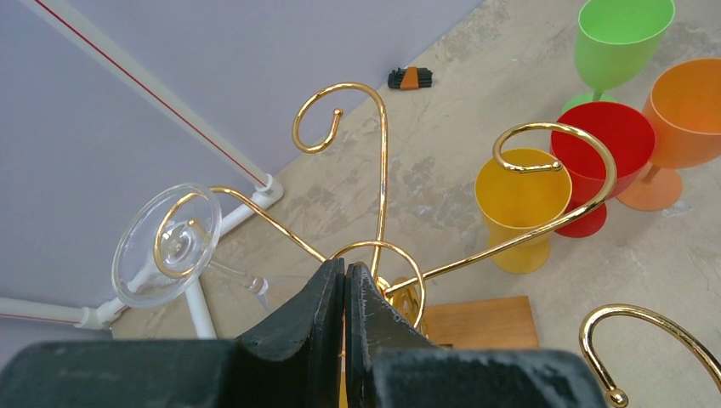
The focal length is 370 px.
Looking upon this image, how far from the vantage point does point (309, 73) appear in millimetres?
562

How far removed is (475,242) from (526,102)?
0.782 ft

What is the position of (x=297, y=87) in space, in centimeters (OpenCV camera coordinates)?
(-10.7, -18.6, 56.7)

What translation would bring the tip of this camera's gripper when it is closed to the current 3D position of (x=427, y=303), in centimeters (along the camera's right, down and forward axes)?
(8.7, 10.1, 32.7)

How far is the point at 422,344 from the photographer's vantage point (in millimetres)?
73

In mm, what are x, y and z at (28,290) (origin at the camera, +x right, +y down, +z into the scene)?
(-488, 120, 522)

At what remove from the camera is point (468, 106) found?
0.584m

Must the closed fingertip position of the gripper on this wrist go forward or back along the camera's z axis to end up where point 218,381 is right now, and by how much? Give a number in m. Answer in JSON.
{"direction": "back", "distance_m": 0.116}

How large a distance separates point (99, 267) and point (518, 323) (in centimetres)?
61.0

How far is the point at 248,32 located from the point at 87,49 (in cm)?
18.9

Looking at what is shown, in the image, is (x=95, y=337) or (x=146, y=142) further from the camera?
(x=95, y=337)

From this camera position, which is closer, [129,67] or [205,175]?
[129,67]

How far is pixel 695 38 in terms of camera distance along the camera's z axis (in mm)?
511

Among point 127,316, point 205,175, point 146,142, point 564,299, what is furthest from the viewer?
point 127,316

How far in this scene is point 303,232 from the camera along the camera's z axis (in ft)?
1.908

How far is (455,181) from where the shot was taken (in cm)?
53.6

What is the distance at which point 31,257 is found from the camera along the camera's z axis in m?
0.493

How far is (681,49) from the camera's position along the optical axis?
0.511 metres

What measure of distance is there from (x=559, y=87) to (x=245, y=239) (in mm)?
551

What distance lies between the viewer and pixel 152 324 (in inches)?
23.52

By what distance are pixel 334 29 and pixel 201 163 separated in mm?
282

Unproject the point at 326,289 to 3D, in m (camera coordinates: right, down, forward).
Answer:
(-0.012, 0.024, 0.107)

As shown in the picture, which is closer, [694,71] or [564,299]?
[694,71]

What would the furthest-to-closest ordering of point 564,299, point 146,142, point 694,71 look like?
point 146,142, point 564,299, point 694,71

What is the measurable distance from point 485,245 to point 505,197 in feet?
0.355

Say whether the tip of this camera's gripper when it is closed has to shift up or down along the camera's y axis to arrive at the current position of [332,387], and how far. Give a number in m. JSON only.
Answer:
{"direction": "down", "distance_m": 0.023}

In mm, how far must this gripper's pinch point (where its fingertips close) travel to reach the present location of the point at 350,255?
392
